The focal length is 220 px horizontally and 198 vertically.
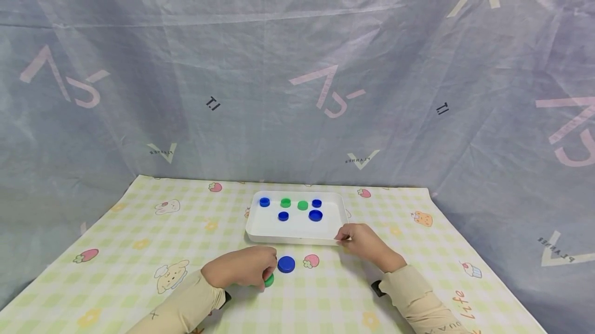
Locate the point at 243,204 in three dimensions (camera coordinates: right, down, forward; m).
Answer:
(-0.166, 0.130, 0.682)

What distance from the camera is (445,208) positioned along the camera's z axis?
73.8 centimetres

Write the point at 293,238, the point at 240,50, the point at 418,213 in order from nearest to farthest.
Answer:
1. the point at 240,50
2. the point at 293,238
3. the point at 418,213

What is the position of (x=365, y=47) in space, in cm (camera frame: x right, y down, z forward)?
(15.0, -29.1, 48.3)

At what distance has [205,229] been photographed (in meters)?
0.588

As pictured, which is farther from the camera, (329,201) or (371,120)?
(329,201)

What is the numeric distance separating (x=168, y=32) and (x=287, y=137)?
1.192ft

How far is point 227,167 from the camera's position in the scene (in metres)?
0.709

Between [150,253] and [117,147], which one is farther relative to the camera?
[117,147]

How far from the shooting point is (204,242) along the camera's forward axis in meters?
0.554

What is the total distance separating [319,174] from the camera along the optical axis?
2.499 feet

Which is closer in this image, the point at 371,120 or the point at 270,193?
the point at 371,120

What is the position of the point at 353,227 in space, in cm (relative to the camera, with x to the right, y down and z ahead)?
(12.6, 15.3, 49.4)

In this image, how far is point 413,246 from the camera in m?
0.576

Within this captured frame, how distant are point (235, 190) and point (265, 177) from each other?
11.0 centimetres

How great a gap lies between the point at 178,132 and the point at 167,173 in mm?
206

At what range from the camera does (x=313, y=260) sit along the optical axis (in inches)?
20.60

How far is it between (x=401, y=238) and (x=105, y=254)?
2.399 feet

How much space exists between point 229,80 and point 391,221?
61.7 centimetres

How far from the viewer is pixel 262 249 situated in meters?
0.440

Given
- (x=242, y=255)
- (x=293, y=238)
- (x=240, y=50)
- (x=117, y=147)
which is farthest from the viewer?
(x=117, y=147)

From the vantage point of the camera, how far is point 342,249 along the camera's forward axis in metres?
0.550

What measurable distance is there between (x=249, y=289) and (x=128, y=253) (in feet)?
1.006
